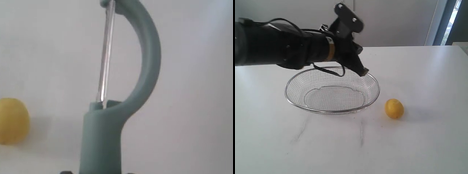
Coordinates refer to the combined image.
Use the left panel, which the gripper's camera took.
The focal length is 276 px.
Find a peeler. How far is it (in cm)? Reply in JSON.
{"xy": [101, 168], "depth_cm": 10.9}
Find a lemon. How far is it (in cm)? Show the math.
Position in the image: (6, 121)
Edge pixels: (7, 98), (7, 145)
Apparent size = 145 - 98 = 47 px
Actual size ≈ 6.0 cm
Depth = focal length · actual size / apparent size = 276 · 6.0 / 47 = 35.2 cm
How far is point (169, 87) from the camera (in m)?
0.478
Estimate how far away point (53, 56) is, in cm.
48.4
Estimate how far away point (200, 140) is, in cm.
42.9
